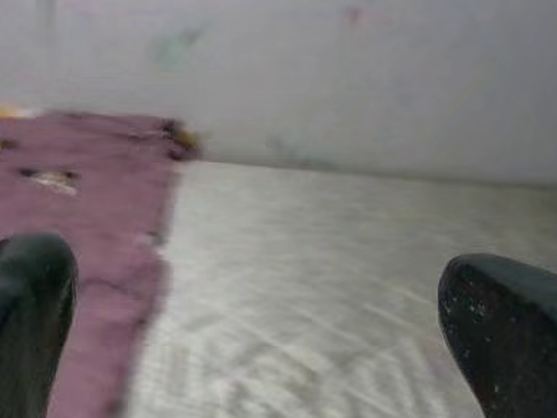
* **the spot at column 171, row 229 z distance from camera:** 104.8 cm
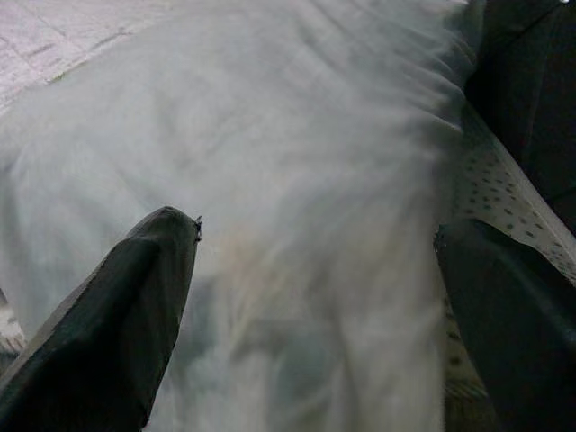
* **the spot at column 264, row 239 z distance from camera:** 14.1 cm
